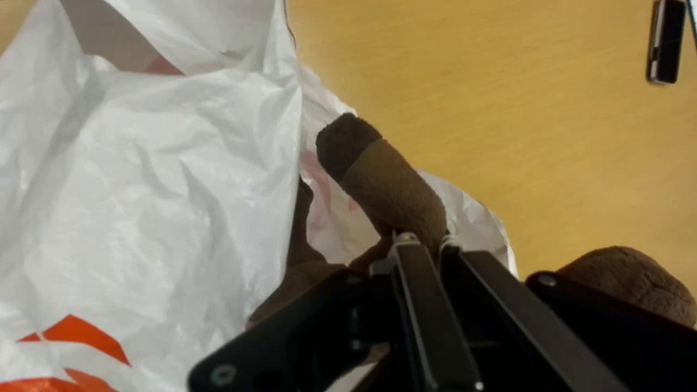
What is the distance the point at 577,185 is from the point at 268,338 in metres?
0.725

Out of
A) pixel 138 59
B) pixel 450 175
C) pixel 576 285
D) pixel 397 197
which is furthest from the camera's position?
pixel 450 175

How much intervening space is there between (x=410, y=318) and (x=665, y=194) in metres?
0.965

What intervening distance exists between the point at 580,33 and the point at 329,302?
27.84 inches

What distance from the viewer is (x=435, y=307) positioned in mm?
98

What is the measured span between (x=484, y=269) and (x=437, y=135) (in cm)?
42.9

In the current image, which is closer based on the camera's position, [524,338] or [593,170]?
[524,338]

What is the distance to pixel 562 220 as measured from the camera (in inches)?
26.89

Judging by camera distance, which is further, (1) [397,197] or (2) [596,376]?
(1) [397,197]

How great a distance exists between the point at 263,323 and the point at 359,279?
1.27 inches

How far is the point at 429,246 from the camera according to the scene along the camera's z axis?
0.504 ft

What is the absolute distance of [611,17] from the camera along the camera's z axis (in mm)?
664

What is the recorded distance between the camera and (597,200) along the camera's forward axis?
72.0cm

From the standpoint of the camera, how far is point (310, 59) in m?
0.441

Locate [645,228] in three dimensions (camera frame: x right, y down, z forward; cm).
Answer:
(59.5, 6.3, 80.7)

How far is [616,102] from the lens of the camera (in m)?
0.702

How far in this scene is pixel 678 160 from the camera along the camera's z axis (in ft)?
2.701

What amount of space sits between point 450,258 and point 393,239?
0.023 metres

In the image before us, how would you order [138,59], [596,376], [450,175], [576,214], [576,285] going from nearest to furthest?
[596,376]
[576,285]
[138,59]
[450,175]
[576,214]

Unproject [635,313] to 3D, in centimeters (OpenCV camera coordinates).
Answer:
(7.5, 3.1, 10.6)

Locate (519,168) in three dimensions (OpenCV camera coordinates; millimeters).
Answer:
(261, -45, 616)

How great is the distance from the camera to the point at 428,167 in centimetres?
53.5

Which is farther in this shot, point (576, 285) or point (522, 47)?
point (522, 47)
